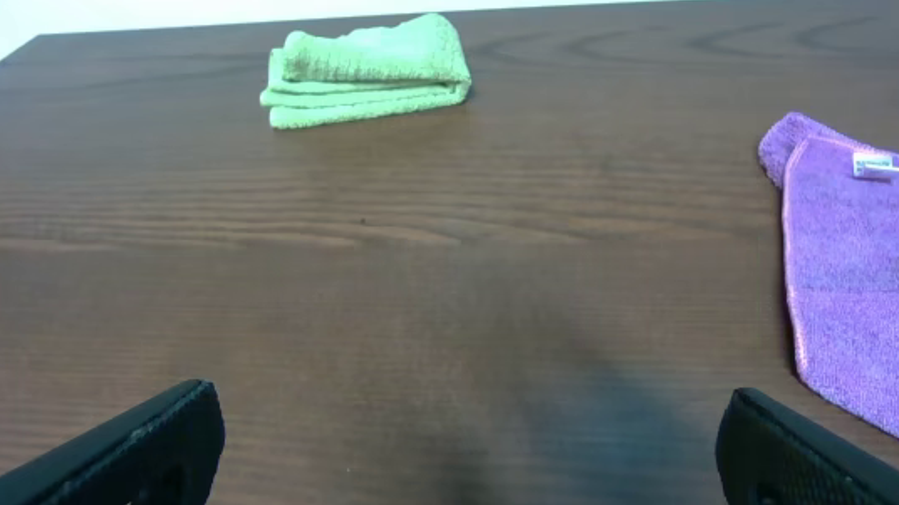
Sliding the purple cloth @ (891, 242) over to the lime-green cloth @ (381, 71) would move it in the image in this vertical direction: up.
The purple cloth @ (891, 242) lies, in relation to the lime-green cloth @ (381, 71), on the right side of it in the image.
